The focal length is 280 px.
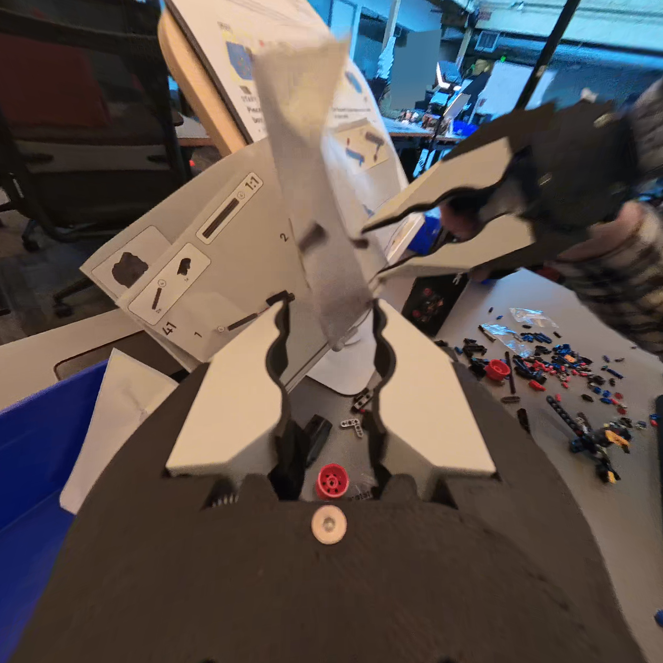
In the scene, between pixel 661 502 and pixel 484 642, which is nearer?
pixel 484 642

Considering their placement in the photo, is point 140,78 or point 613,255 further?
point 140,78

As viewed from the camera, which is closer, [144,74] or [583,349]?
[583,349]

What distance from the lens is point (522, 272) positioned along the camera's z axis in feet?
2.488

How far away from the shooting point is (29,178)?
2.785 ft

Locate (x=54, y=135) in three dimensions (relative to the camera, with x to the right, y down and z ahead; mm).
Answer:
(-835, -592, 839)

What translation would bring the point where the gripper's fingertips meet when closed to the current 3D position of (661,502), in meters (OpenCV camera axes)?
(0.399, 0.222, 0.185)

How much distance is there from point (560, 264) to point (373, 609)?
13.70 inches

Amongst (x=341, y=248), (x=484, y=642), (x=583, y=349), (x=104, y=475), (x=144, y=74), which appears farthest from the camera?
(x=144, y=74)

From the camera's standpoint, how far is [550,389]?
17.60 inches

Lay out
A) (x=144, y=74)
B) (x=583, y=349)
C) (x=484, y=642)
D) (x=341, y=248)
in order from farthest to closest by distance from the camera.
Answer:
(x=144, y=74) → (x=583, y=349) → (x=341, y=248) → (x=484, y=642)

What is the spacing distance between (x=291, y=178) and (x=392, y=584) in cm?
13.1

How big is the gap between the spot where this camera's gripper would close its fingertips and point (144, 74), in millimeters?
1139

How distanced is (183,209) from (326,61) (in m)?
0.118

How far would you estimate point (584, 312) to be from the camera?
652mm

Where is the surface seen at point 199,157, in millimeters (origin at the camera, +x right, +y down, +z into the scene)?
(-1557, -2054, 3280)

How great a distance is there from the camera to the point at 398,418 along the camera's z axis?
0.240 ft

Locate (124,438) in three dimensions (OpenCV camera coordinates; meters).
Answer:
(-0.164, 0.085, 0.221)

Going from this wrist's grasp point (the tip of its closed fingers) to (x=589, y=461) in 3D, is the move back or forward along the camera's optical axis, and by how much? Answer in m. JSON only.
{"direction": "forward", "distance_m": 0.209}

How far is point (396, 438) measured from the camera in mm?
68

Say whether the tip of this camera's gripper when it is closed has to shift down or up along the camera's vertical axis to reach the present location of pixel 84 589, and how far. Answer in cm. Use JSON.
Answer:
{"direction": "down", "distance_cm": 5.7}

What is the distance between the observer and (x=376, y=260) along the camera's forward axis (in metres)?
0.216

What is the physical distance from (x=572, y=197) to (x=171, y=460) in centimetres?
24.5

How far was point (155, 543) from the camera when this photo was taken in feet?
0.154

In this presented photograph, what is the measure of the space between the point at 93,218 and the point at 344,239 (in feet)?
4.228

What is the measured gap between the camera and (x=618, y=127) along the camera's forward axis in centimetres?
16.5

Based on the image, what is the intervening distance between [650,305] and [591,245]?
10.7 cm
